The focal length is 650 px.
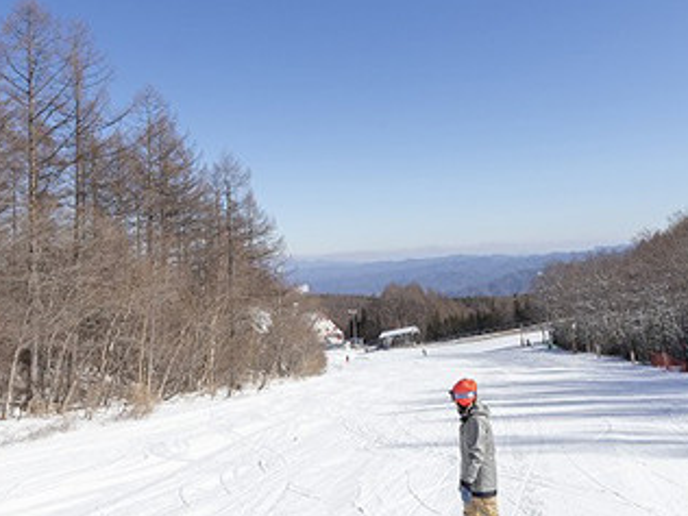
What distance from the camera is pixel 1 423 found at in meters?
17.0

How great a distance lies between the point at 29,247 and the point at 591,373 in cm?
3297

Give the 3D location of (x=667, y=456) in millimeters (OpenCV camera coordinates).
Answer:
(5304, 3326, 12516)

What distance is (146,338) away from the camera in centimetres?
2474

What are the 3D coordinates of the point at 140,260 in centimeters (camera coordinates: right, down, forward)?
(-824, 5, 2486)

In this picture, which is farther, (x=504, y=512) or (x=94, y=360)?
(x=94, y=360)

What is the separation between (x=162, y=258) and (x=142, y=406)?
991 cm

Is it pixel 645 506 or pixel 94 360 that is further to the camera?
pixel 94 360

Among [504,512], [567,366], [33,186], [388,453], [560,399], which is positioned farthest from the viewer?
[567,366]

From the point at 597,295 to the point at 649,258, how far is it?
1107 centimetres

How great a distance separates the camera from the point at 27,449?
12873 millimetres

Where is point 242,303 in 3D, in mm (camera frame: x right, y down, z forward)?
(-5563, 2293, 33594)

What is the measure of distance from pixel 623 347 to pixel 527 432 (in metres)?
57.2

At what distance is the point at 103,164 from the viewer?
24.0m

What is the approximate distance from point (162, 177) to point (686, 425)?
21.6 metres

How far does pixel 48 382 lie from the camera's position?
2079cm

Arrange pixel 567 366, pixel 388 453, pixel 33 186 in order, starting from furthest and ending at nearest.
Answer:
pixel 567 366 > pixel 33 186 > pixel 388 453

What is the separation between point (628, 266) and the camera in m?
83.2

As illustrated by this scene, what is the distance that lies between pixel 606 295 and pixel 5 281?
221 ft

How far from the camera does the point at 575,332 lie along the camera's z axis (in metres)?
81.9

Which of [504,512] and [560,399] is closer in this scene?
[504,512]

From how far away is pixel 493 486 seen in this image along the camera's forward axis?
239 inches

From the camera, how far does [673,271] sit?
65824 mm
